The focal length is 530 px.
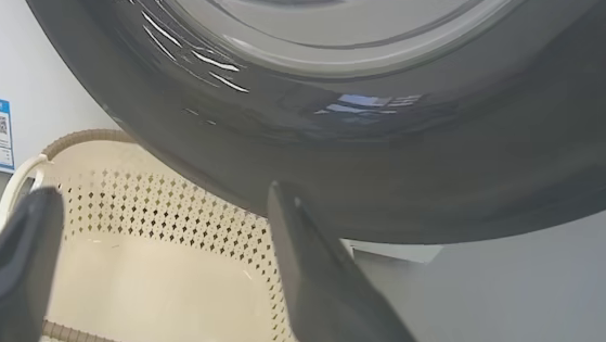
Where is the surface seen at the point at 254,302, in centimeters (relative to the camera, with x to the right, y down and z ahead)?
(-5.3, 14.1, 59.3)

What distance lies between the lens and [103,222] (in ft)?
1.83

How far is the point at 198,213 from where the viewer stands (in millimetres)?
573

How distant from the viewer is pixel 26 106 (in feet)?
1.60

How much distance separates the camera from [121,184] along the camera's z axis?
535 millimetres

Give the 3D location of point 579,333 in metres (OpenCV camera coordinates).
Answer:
(0.310, 0.184, 0.714)

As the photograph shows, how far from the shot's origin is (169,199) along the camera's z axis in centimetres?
55.8

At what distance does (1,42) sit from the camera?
0.43 m

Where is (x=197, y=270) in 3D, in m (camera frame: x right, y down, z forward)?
(-0.115, 0.111, 0.594)

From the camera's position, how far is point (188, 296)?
22.39 inches

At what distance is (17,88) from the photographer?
18.56 inches

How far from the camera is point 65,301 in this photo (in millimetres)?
512
